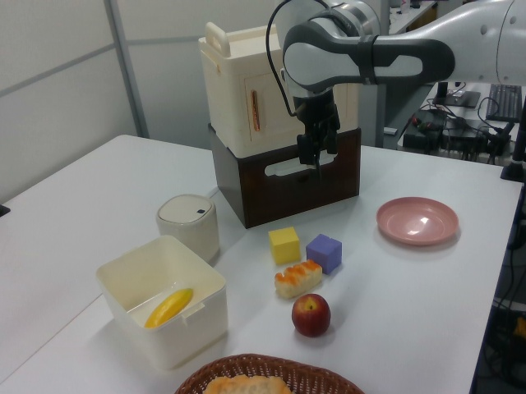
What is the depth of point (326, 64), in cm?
72.9
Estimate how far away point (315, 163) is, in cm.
96.8
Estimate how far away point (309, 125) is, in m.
0.941
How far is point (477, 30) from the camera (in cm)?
63.2
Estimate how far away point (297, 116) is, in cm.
95.2
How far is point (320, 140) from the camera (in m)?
0.957
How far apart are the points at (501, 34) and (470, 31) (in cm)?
3.8
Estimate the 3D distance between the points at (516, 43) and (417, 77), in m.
0.123
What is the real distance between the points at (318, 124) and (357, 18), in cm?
22.7
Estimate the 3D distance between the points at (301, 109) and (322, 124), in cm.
6.2
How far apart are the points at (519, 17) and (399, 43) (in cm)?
14.2
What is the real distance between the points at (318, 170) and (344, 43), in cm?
31.8
